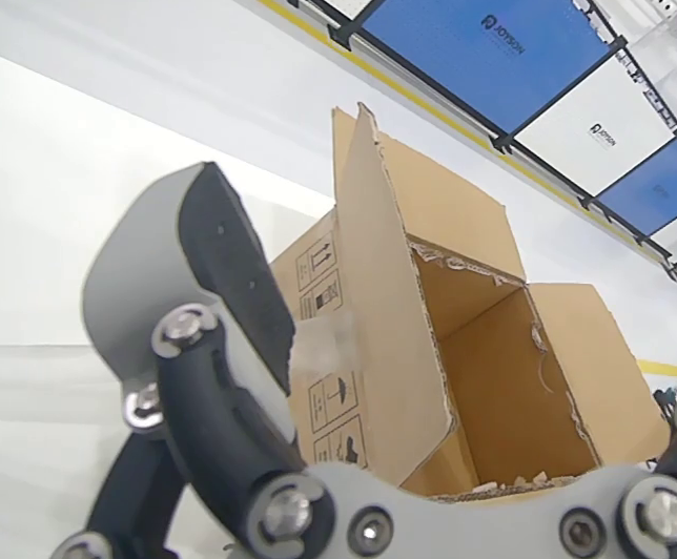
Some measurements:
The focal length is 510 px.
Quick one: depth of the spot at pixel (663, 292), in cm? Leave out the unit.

425.3

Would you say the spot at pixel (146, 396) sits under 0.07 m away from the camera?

no

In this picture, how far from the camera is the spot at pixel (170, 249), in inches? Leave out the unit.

3.8

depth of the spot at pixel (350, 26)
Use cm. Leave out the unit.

254.3

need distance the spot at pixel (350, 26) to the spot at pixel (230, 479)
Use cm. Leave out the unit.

281.2

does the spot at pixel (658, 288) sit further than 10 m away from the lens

no

